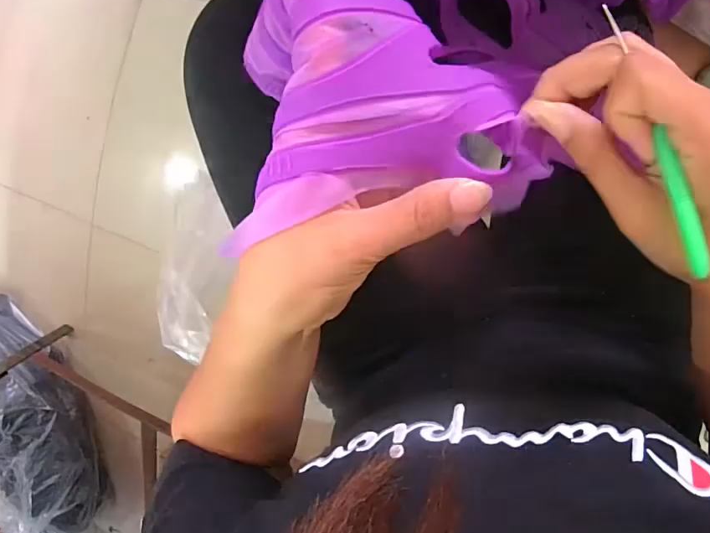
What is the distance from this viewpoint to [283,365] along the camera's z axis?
26.1 centimetres

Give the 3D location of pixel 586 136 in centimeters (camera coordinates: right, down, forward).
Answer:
(9.0, -5.5, 18.8)

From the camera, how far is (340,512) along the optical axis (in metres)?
0.205

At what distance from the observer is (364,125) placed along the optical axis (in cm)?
19.7

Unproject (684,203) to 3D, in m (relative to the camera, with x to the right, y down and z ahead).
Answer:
(0.123, -0.029, 0.166)

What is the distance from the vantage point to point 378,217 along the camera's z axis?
20.2cm

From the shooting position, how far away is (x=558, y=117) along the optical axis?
0.636 feet

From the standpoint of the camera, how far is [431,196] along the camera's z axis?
20.5 centimetres

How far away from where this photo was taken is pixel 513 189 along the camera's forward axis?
0.760 ft

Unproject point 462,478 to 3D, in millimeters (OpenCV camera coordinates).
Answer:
(48, 97, 219)

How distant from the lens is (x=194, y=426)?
320 millimetres

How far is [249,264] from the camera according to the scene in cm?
21.5

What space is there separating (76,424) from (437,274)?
1392 mm
